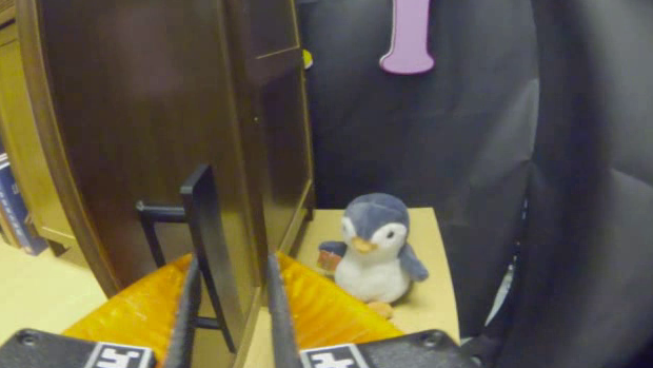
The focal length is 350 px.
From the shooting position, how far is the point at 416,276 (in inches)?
18.80

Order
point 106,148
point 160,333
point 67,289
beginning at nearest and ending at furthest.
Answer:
point 160,333 < point 106,148 < point 67,289

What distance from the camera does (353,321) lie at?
99 mm

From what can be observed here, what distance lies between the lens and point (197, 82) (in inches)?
9.28

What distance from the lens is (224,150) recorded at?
310mm

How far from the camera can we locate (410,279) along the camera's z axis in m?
0.519

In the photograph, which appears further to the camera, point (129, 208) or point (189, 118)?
point (189, 118)

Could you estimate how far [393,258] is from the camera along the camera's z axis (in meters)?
0.497

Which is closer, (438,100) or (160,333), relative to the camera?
(160,333)

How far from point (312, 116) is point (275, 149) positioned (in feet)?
1.488

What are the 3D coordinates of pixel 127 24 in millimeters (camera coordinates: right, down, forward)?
(-98, -91, 130)

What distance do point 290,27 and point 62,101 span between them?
22.18 inches

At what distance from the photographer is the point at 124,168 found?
0.140 m

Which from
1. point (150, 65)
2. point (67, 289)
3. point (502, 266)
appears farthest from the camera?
point (502, 266)

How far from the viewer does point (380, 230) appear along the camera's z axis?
0.460 metres

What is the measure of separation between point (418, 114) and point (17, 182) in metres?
1.025

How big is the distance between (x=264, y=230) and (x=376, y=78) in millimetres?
591

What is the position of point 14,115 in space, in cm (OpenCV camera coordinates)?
(-57.5, -12.1, 41.4)

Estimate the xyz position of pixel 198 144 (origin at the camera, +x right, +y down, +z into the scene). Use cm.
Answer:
(-9.6, -3.2, 24.0)

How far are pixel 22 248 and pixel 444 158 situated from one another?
4.032 ft

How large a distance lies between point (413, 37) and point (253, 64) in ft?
1.955

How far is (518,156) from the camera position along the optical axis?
856 millimetres

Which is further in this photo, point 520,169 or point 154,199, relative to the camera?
point 520,169
